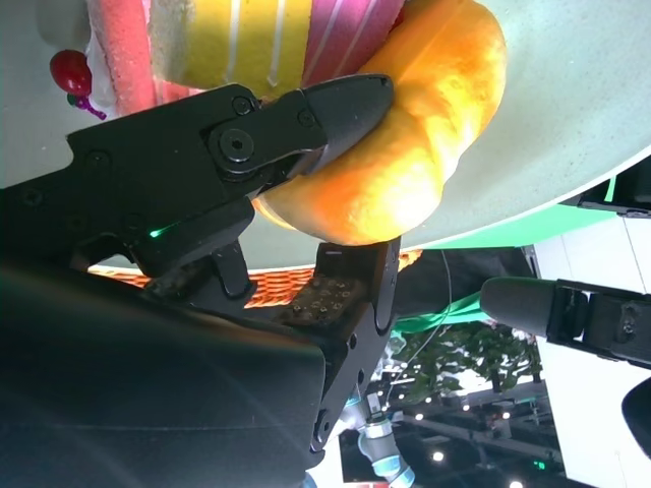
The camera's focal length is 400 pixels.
further back: the small red cherry @ (69,71) or the spot at pixel (453,417) = spot at pixel (453,417)
further back: the orange roll @ (407,153) or the spot at pixel (306,434) = orange roll @ (407,153)
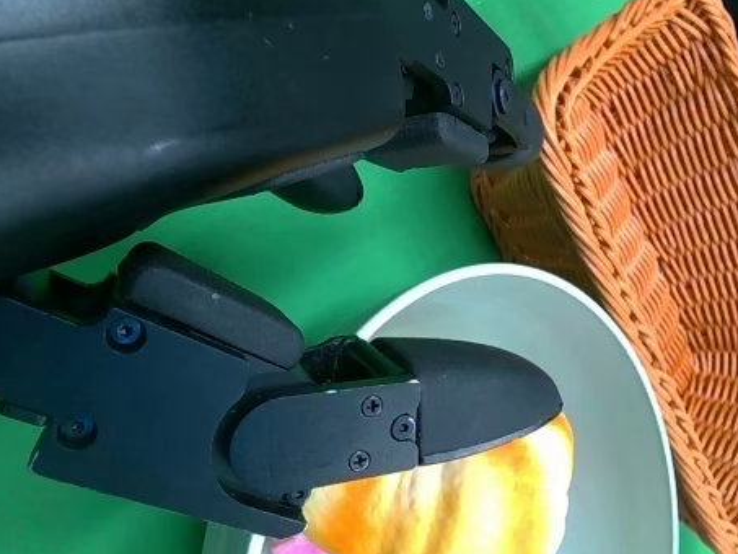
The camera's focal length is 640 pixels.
further back: the spot at pixel (571,95) or the spot at pixel (364,528) = spot at pixel (571,95)
further back: the spot at pixel (513,241) or the bowl @ (621,408) = spot at pixel (513,241)
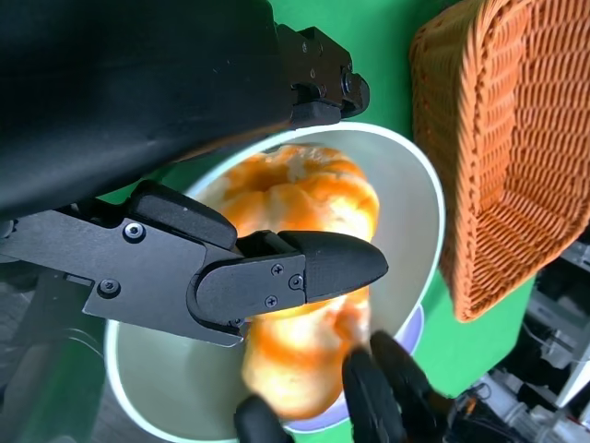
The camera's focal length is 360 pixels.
further back: the bowl @ (420,198) or the spot at pixel (513,329) = spot at pixel (513,329)
further back: the spot at pixel (209,38) or the spot at pixel (418,169) = spot at pixel (418,169)
